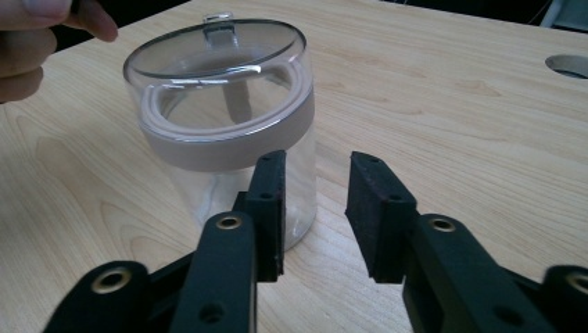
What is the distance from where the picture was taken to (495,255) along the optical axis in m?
0.165

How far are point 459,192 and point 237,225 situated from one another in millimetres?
177

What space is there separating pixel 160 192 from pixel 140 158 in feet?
0.153

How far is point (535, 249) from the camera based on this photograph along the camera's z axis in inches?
6.52

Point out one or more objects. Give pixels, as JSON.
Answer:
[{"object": "jar", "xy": [226, 118]}]

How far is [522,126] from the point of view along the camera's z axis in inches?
9.29

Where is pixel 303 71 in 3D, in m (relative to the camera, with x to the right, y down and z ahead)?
(0.004, -0.040, 0.128)

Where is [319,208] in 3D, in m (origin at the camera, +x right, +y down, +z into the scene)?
(0.017, 0.028, 0.196)

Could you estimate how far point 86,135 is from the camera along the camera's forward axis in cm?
27.4

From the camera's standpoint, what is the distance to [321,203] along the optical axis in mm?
199

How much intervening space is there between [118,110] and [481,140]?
0.328 metres

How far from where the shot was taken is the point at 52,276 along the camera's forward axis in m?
0.177

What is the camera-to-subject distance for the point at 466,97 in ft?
0.881

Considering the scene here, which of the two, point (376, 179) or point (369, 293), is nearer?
point (376, 179)

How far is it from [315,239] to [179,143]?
0.338ft

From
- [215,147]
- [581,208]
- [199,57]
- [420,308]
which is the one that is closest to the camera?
[420,308]

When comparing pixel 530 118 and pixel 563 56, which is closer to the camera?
pixel 530 118

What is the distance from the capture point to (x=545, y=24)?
1.198m
